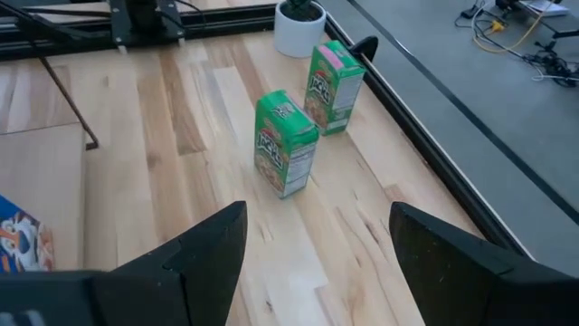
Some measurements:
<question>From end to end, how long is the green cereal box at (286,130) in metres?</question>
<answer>around 0.134 metres</answer>
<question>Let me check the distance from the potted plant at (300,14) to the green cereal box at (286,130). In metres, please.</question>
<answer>Around 0.360 metres.</answer>
